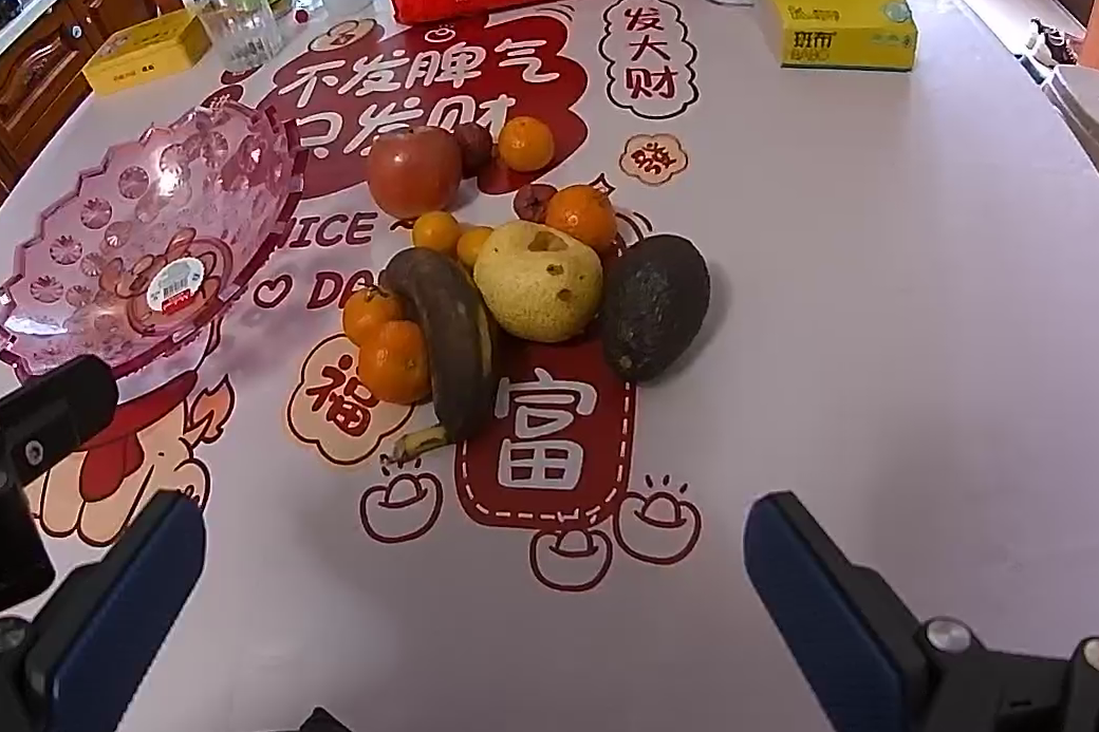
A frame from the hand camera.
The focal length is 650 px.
If the dark avocado and the dark bruised banana swapped places, on which side of the dark bruised banana would the dark avocado then be in the image, right or left?

Left.

When adding a border on one side to centre the yellow tissue box at pixel x=862, y=26, which side is left without a border, left or right?

Left.

To centre the yellow tissue box at pixel x=862, y=26 in the photo, should the camera be panned left or right?

Right.

If you cut out the dark avocado and the red apple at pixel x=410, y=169 and pasted them in a row keeping their left-to-right order, which would be leftmost, the dark avocado or the red apple?

The red apple.

